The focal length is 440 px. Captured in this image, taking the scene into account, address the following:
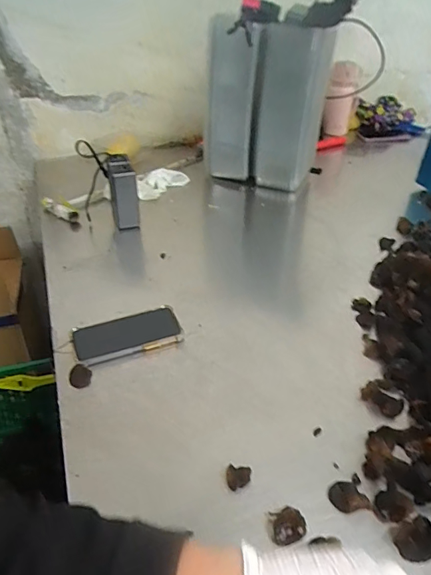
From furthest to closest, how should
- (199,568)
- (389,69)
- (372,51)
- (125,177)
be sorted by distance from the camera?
(389,69)
(372,51)
(125,177)
(199,568)

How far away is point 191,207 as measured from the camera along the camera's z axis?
1117mm

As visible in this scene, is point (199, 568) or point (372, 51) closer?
point (199, 568)

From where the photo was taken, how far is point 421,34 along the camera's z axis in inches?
58.33

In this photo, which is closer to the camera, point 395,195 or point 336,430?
point 336,430

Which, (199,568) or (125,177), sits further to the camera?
(125,177)

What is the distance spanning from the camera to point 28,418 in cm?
105.1

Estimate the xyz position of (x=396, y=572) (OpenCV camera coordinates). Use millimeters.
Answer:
(130, 205, 319)

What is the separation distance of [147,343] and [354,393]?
1.022 feet

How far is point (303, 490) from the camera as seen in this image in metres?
0.512

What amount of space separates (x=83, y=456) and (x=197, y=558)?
0.934 feet

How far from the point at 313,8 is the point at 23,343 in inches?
54.33

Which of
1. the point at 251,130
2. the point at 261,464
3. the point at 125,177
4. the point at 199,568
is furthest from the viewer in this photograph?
the point at 251,130

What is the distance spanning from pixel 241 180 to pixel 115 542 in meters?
0.993

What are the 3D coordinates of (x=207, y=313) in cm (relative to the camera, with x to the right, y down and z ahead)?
(-1.4, 4.5, 76.3)

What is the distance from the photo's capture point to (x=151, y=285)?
844 millimetres

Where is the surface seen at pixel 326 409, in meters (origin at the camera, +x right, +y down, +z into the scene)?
(0.151, 0.166, 0.603)

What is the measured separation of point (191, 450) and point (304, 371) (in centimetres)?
20.8

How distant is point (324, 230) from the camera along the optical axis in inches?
44.99

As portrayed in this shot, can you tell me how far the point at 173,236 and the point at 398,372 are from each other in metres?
0.605

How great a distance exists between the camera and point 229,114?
43.04 inches

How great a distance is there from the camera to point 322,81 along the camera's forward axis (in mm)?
1016

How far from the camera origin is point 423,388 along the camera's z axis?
0.627 metres
